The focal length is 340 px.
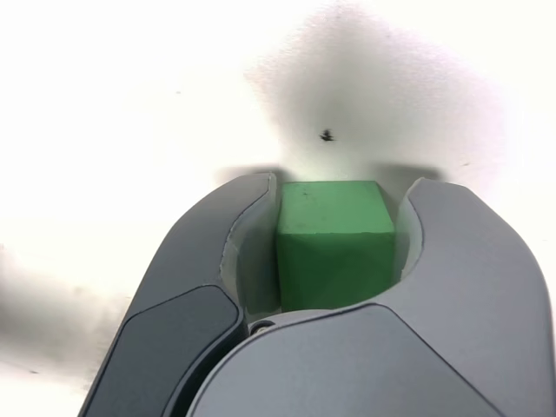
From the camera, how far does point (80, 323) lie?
0.215 metres

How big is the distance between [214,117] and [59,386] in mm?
248

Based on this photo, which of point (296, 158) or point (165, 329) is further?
point (296, 158)

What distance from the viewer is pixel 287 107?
134 millimetres

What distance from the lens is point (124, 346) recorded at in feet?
0.214

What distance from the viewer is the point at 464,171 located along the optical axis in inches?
5.49

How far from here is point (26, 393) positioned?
0.264 m

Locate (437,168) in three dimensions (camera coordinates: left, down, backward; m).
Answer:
(-0.067, -0.017, -0.140)

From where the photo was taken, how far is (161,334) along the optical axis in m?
0.067

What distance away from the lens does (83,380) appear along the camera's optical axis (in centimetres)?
24.7

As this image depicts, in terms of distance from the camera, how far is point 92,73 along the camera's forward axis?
136mm

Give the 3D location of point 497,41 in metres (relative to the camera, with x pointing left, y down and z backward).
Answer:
(-0.076, -0.058, -0.116)

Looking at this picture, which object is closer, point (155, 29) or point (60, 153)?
point (155, 29)

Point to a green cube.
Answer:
[336,264]

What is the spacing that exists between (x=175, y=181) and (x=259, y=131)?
46mm

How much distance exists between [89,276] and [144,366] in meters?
0.155

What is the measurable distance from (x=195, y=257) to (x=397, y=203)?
0.099m

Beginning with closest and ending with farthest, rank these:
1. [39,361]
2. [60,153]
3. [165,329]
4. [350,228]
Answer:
[165,329], [350,228], [60,153], [39,361]
